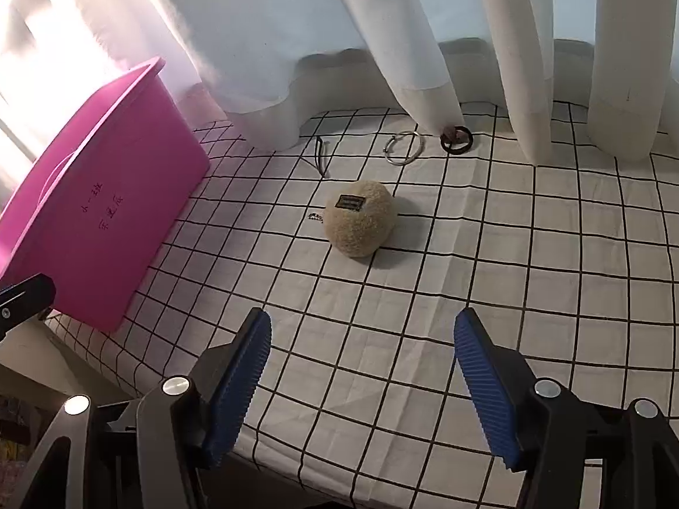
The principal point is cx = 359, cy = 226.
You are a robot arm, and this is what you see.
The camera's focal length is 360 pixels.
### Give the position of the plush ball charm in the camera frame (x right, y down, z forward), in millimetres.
(-1, -8, 313)

